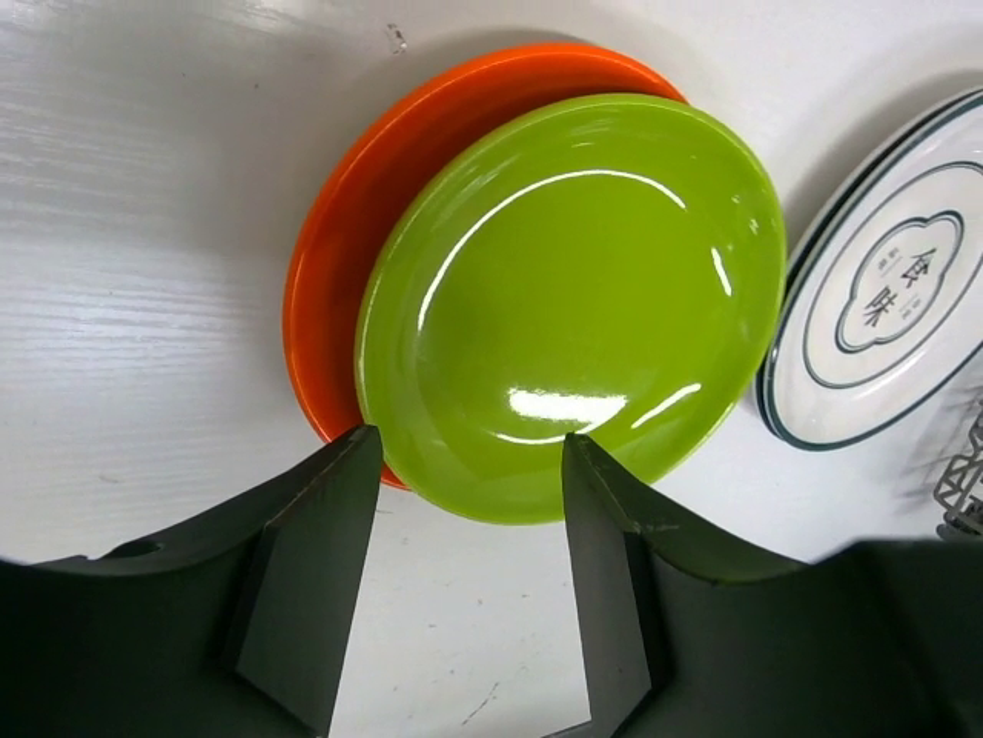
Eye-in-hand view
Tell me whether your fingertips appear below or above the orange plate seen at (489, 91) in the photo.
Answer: In the photo, the fingertips are below the orange plate seen at (489, 91).
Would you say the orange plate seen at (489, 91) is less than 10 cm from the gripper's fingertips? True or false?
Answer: true
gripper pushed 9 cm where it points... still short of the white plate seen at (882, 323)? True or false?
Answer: true
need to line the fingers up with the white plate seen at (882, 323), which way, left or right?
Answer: From what I can see, right.
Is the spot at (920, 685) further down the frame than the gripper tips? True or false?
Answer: True.
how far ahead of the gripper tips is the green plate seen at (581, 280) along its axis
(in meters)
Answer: Roughly 0.074 m.
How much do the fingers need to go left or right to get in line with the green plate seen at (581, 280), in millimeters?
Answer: Looks like 36 mm right.
